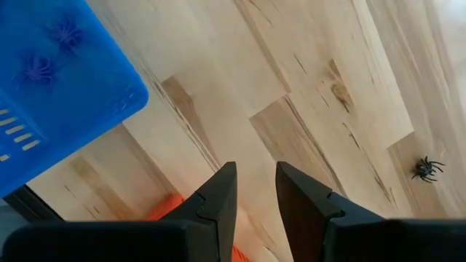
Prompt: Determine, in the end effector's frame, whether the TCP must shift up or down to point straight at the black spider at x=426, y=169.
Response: down

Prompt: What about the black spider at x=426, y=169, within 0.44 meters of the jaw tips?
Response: yes

